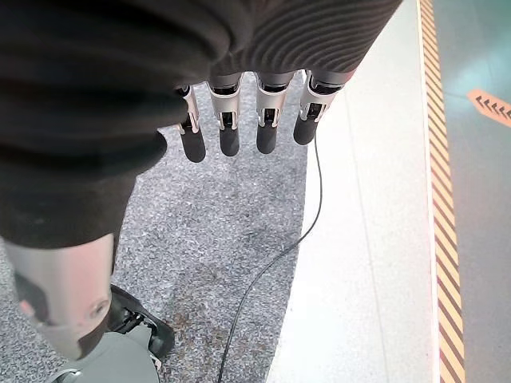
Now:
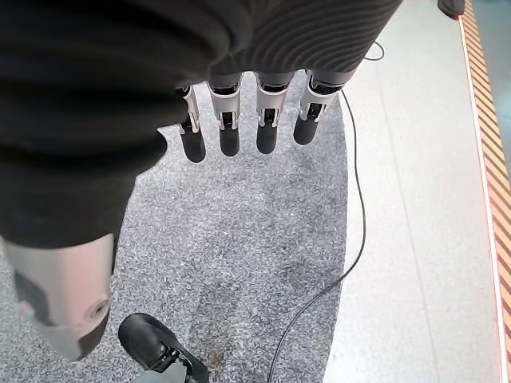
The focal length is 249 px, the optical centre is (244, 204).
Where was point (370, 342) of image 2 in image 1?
[323, 296]
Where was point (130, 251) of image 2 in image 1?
hidden
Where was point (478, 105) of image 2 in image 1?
[427, 82]
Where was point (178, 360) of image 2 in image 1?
[143, 323]
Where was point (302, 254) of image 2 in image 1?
[264, 221]
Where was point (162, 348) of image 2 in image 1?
[126, 313]
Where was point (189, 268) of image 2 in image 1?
[152, 238]
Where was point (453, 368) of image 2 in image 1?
[392, 314]
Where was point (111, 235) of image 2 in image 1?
on the gripper
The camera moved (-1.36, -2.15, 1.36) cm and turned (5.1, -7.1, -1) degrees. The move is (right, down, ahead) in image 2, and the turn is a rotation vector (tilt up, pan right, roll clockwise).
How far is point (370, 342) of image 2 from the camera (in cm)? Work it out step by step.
Match in image 1: (323, 296)
Lens distortion: small
Without the rotation = (323, 296) rotated by (-5.1, 7.1, 1) degrees = (361, 329)
Shift in y = 329 − 342 = -13 px
Pixels from centre = 329 − 204 = 125 px
Depth = (focal length × move down − pixels from centre × move ahead) / shift = (249 × (-2.15) − 125 × 1.36) / (-13) = (-535.35 − 170) / (-13) = -705.35 / (-13) = 54.3 cm
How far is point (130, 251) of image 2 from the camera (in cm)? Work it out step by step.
Match in image 1: hidden, so can't triangulate
Depth by eye ≈ 55.3 cm
